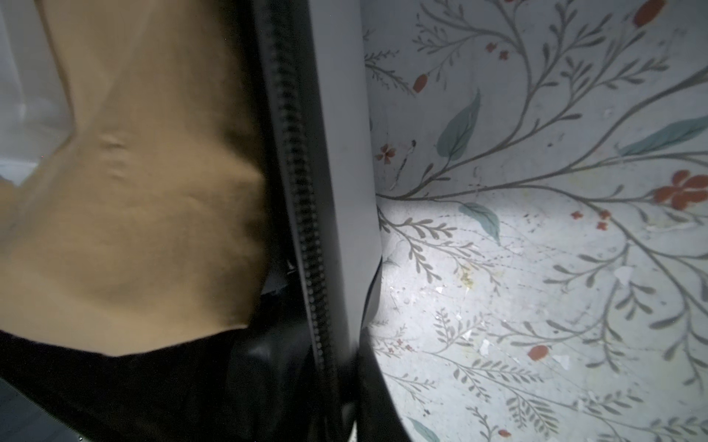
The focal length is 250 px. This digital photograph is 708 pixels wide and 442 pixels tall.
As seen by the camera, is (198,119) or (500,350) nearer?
(198,119)

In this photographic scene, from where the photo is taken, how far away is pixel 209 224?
0.230 feet

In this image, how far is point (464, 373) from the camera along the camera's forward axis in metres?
0.157

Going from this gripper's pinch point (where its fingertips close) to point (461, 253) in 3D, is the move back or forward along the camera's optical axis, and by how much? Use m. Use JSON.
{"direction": "forward", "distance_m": 0.047}

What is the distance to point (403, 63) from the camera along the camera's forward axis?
0.426 ft

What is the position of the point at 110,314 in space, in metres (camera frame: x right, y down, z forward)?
(-0.067, 0.027, 0.072)

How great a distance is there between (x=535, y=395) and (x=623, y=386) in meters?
0.039

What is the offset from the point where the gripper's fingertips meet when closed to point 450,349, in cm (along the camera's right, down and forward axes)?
(7.0, 2.9, 6.3)

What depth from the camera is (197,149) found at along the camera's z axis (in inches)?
2.57

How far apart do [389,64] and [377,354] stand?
0.578 feet

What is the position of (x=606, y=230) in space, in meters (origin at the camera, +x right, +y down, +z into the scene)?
(0.123, 0.007, 0.115)

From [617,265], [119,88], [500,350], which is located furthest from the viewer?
[500,350]

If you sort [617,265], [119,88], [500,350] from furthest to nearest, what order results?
[500,350] → [617,265] → [119,88]

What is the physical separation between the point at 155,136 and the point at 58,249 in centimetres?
4.2

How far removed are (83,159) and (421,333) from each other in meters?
0.177

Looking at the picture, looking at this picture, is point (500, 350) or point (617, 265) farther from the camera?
point (500, 350)

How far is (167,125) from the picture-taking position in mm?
63

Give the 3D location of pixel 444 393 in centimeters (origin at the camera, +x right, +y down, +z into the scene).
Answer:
(6.9, 11.2, 16.6)

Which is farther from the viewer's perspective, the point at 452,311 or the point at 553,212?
the point at 452,311

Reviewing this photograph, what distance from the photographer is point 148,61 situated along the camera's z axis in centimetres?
6.1

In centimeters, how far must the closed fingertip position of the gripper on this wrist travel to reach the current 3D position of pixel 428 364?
10.2

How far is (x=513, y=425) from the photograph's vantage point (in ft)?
0.503

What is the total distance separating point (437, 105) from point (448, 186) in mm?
41

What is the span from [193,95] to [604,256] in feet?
0.583

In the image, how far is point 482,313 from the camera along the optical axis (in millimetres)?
145

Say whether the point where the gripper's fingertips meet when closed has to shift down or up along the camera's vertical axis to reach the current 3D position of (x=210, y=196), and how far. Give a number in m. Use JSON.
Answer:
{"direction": "up", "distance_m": 0.055}

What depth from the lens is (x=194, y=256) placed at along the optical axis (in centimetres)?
7.1
